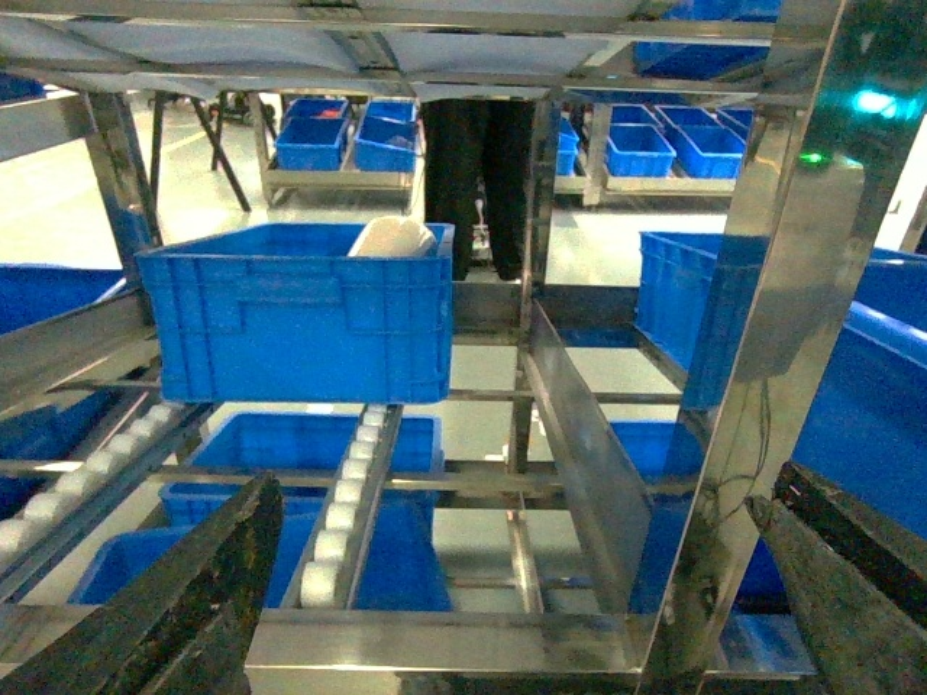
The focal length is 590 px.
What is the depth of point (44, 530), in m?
0.443
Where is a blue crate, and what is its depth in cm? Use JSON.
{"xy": [268, 314], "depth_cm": 60.3}
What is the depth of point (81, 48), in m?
0.534
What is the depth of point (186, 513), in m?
0.871
